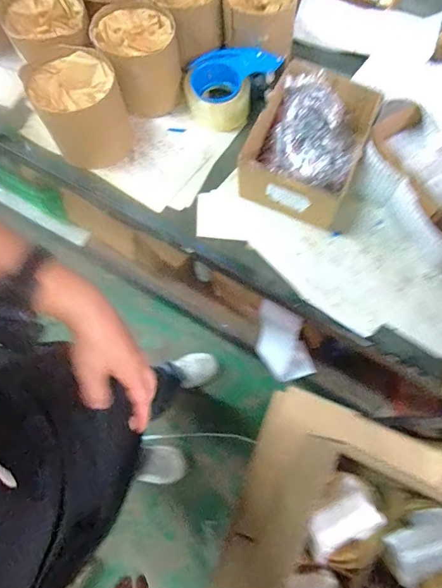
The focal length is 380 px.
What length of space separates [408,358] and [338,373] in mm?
413

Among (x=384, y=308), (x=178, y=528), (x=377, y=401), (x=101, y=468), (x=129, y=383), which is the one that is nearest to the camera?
(x=129, y=383)

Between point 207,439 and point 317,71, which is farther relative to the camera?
point 207,439

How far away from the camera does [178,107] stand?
65.7cm

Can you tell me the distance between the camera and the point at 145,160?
612mm

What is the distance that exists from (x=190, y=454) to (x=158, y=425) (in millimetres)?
135

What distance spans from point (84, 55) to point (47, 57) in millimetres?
49

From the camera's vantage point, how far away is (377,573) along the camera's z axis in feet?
1.707

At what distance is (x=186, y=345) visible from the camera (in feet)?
4.253

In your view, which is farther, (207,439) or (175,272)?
(207,439)

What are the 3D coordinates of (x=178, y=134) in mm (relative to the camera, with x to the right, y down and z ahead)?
(-66, -260, 624)

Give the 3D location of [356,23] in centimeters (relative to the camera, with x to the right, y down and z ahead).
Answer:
(24.3, -48.1, 65.1)

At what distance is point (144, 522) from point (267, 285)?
0.946 metres

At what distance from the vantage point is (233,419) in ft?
3.935

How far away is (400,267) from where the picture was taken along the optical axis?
20.85 inches

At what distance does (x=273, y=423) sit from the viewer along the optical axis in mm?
694

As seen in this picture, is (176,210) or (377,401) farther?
(377,401)

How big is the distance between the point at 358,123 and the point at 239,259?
0.283 m

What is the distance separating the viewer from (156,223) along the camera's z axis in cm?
58.0

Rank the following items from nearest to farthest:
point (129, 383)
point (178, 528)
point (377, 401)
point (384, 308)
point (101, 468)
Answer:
point (129, 383) < point (384, 308) < point (101, 468) < point (377, 401) < point (178, 528)

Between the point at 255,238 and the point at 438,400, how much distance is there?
527 millimetres

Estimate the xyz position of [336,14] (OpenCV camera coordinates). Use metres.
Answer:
(0.207, -0.497, 0.653)

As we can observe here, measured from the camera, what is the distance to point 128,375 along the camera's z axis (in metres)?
0.411
